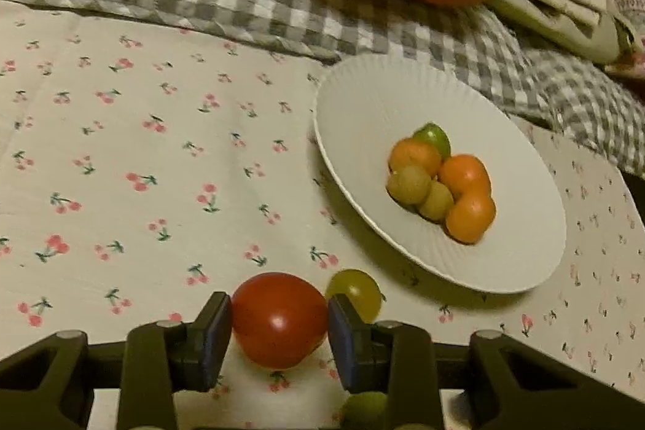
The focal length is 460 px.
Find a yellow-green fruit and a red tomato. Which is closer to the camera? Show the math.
Yellow-green fruit: pixel (434, 208), depth ~ 29.3 cm
Red tomato: pixel (277, 311), depth ~ 15.3 cm
Depths: 15.3 < 29.3
Answer: red tomato
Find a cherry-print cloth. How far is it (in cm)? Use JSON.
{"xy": [11, 175], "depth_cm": 23.2}
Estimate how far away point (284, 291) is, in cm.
15.8
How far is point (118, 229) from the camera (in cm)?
23.7
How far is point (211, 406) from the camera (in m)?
0.194
